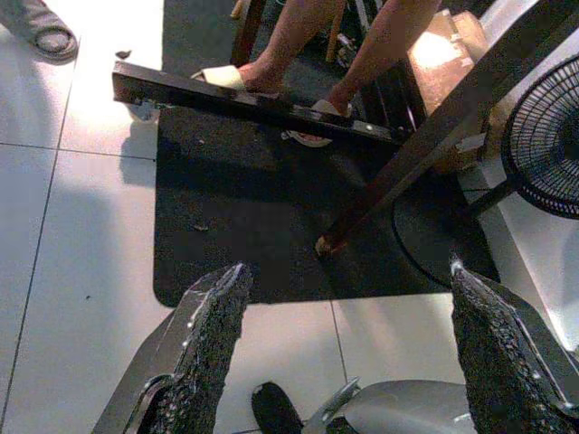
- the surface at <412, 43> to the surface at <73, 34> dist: 79.2 cm
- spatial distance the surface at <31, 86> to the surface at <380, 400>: 90.5 cm
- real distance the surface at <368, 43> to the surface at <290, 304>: 61.6 cm
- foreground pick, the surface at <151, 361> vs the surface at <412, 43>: the surface at <151, 361>
